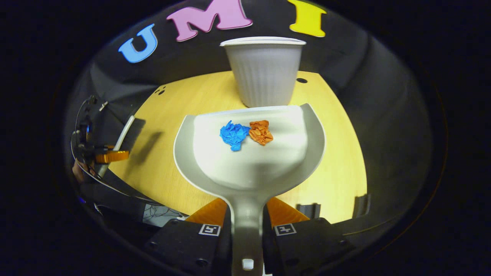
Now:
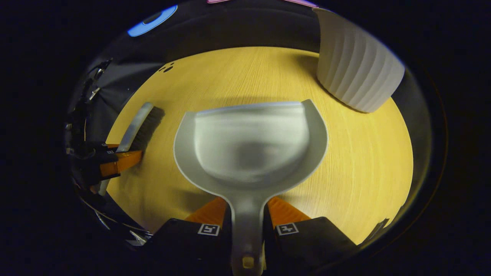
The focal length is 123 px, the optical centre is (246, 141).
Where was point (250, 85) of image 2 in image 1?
hidden
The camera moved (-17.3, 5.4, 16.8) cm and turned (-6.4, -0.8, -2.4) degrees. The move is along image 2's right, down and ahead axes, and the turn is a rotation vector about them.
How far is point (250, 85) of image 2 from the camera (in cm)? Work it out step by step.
Match in image 1: hidden, so can't triangulate
Depth by eye ≈ 23.7 cm
